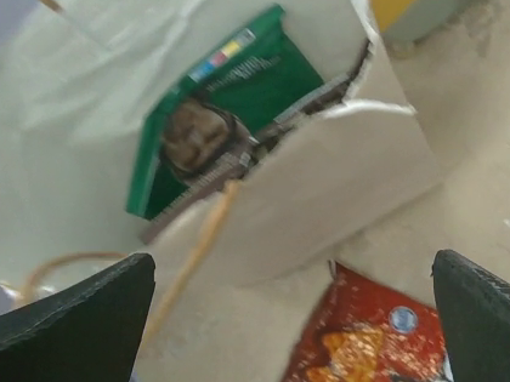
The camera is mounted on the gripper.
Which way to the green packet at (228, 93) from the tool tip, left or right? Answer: Left
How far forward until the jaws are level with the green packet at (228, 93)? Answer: 9.0 in
